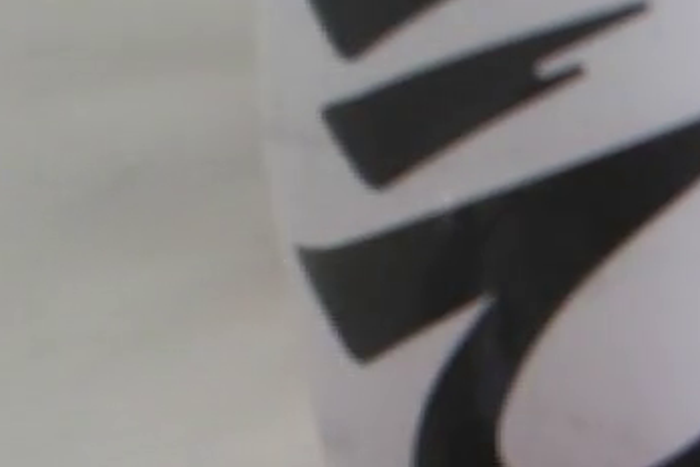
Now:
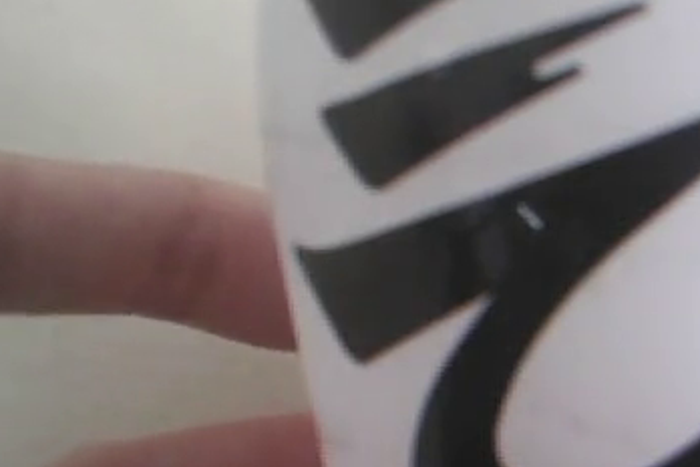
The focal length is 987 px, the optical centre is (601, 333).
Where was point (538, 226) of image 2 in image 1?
moved
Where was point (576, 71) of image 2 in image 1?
moved
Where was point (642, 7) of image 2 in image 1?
moved
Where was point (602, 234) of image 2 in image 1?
moved
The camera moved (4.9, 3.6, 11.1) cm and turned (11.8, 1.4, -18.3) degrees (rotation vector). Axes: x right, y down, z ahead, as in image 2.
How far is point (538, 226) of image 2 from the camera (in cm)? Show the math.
In image 1: it moved, so can't triangulate
Estimated depth ≈ 5.9 cm
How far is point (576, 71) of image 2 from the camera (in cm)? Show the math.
In image 1: it moved, so can't triangulate
Estimated depth ≈ 5.7 cm
